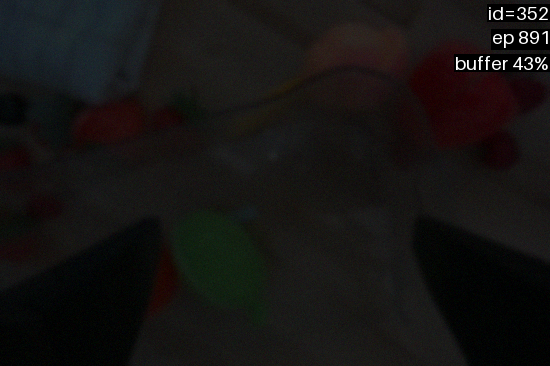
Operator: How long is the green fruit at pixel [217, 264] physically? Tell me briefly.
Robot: Maybe 0.070 m.
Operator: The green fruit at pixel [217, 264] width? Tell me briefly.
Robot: Maybe 0.049 m.
